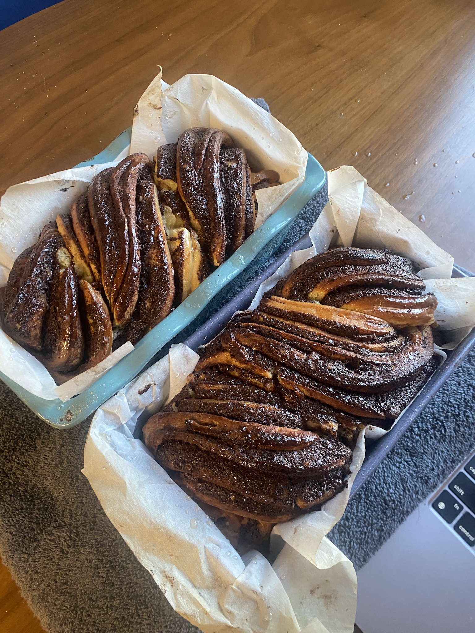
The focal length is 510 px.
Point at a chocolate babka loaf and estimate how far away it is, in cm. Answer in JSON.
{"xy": [297, 389], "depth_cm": 32.1}
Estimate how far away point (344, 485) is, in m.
0.313
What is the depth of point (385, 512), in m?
0.380
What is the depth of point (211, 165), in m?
0.390
